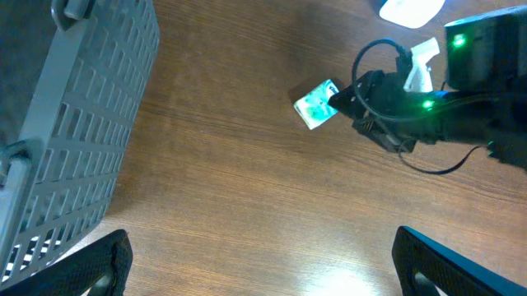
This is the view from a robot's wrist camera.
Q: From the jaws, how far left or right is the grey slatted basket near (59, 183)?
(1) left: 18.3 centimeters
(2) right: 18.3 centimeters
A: 1
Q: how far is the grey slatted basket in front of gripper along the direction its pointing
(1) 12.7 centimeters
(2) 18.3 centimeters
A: 1
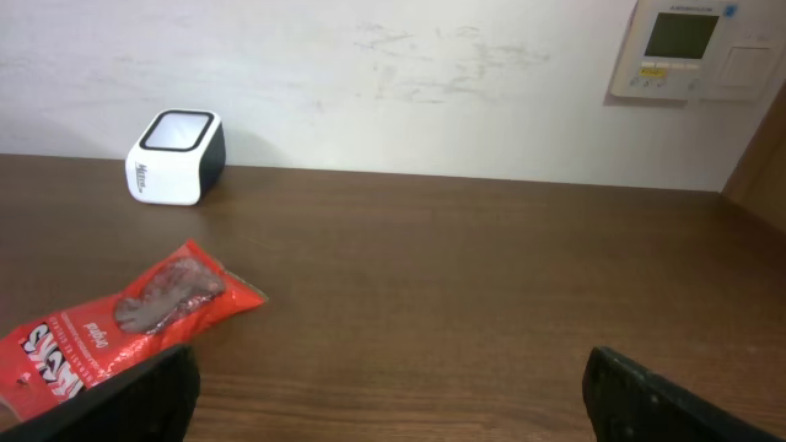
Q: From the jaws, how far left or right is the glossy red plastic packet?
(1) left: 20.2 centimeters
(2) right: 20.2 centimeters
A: 1
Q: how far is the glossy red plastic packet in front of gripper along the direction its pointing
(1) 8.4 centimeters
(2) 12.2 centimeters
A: 2
